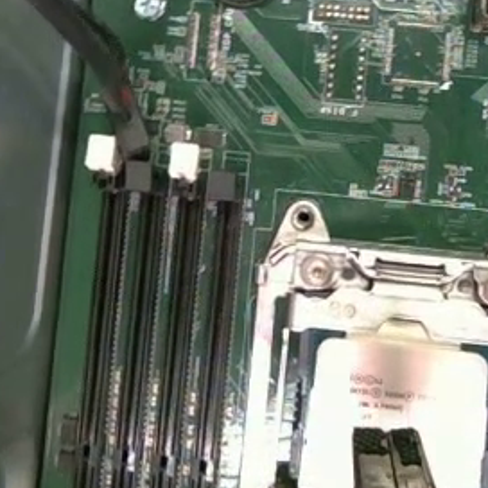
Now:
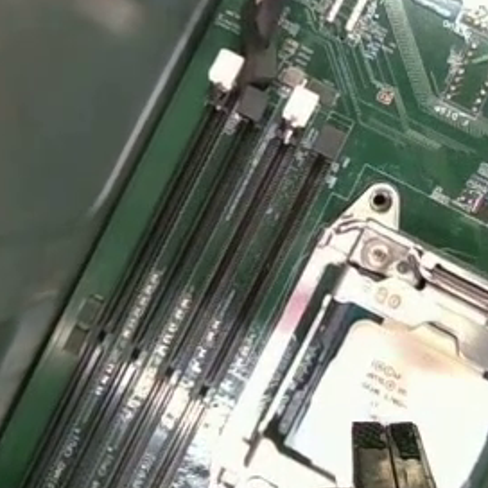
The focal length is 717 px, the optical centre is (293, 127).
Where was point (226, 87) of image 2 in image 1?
[109, 170]
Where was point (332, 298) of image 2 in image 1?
[290, 330]
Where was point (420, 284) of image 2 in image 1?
[368, 284]
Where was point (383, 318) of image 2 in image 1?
[344, 331]
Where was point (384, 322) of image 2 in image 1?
[347, 334]
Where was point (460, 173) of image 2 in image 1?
[367, 162]
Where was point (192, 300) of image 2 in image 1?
[161, 383]
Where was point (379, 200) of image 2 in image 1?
[301, 218]
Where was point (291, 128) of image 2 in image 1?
[187, 184]
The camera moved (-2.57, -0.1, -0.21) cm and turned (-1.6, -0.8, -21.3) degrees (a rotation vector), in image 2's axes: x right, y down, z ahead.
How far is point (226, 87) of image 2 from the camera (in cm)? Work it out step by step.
Match in image 1: (109, 170)
Lens distortion: small
Corrected for the turn = (109, 170) rotated by (1.6, 0.8, 21.3) degrees = (120, 83)
Parallax in x = 120 − 226 = -106 px
Pixels from centre = 120 − 293 = -173 px
Depth = (focal length × move right − pixels from centre × move ahead) / parallax = (717 × (-2.57) − (-173) × (-0.21)) / (-106) = (-1842.69 − 36.33) / (-106) = -1879.02 / (-106) = 17.7 cm
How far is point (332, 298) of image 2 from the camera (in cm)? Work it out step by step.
Match in image 1: (290, 330)
Lens distortion: small
Corrected for the turn = (290, 330) rotated by (1.6, 0.8, 21.3) degrees = (230, 296)
Parallax in x = 230 − 332 = -102 px
Pixels from centre = 230 − 293 = -63 px
Depth = (focal length × move right − pixels from centre × move ahead) / parallax = (717 × (-2.57) − (-63) × (-0.21)) / (-102) = (-1842.69 − 13.23) / (-102) = -1855.92 / (-102) = 18.2 cm
